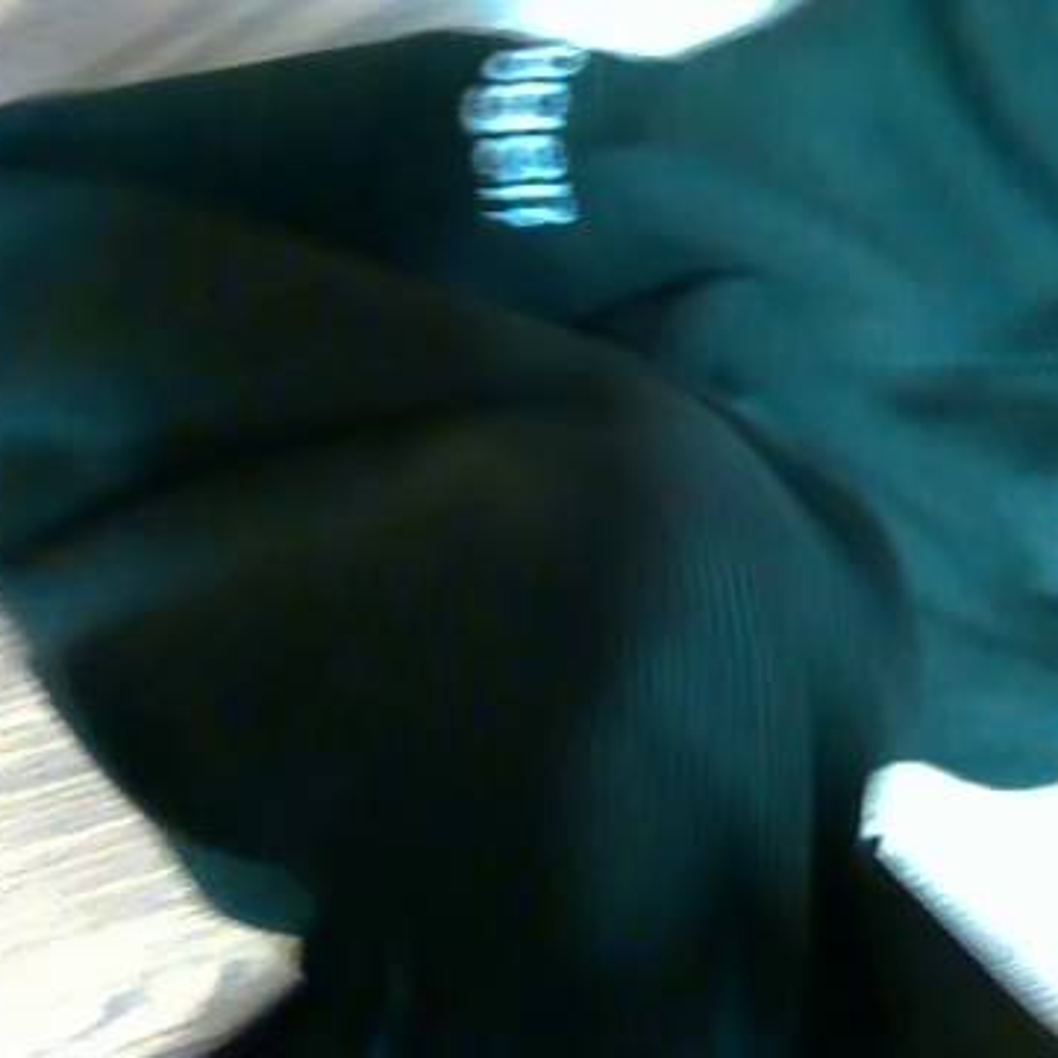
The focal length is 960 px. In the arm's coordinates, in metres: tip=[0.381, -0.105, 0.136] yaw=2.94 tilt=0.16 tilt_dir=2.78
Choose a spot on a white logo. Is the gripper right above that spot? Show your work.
White logo: at (515, 113)
Going straight down, the gripper lands at: (567, 390)
Error right in the picture: about -0.008 m
Error up in the picture: about 0.061 m
Picture right, in the arm's axes = (cos(yaw), sin(yaw)) = (cos(2.94), sin(2.94)) = (-0.980, 0.200)
Picture up, in the arm's axes = (-sin(yaw), cos(yaw)) = (-0.200, -0.980)
Move = error right * picture right + error up * picture up = -0.008 * (-0.980, 0.200) + 0.061 * (-0.200, -0.980) = (-0.004, -0.061) m
Target = tip + move = (0.381, -0.105) + (-0.004, -0.061) = (0.377, -0.166) m
Length of the move = sqrt((-0.004)^2 + (-0.061)^2) = 0.061 m
Lined up (within 0.02 m)? 0.061 >= 0.02, so no
